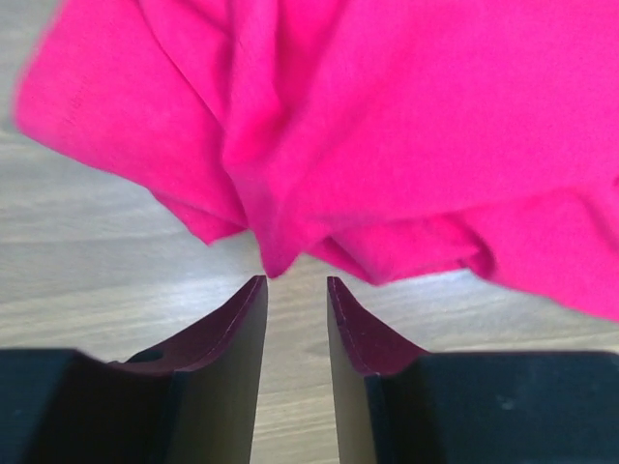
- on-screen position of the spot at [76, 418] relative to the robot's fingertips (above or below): below
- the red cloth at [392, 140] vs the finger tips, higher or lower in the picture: higher
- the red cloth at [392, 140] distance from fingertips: 3.0 in
